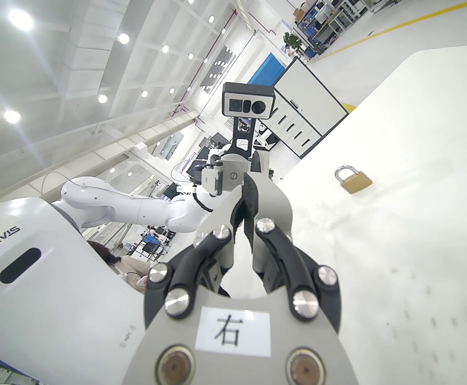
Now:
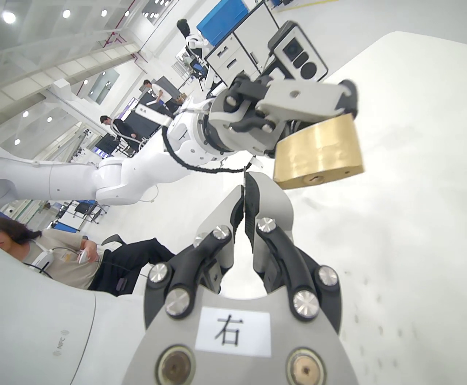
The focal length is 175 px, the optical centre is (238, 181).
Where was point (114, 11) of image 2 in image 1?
[179, 88]
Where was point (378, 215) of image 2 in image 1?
[422, 211]
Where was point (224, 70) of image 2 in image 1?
[267, 118]
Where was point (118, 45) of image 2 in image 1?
[182, 113]
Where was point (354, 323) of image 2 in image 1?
[405, 320]
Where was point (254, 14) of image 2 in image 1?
[290, 69]
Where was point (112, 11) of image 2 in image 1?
[178, 88]
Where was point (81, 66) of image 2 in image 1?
[155, 132]
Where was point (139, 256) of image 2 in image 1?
hidden
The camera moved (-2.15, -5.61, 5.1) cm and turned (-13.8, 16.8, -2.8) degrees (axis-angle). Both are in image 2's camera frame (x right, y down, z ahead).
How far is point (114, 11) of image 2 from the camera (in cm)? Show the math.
In image 1: (179, 88)
Lens distortion: too large to triangulate
Estimated depth ≈ 388.7 cm
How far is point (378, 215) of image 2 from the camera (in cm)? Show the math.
In image 1: (422, 211)
Lens distortion: too large to triangulate
Estimated depth ≈ 22.7 cm
